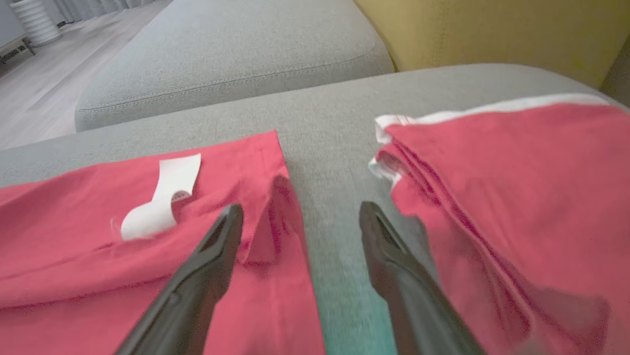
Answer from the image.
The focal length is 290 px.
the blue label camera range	no blue label in view
label (x, y)	column 161, row 201
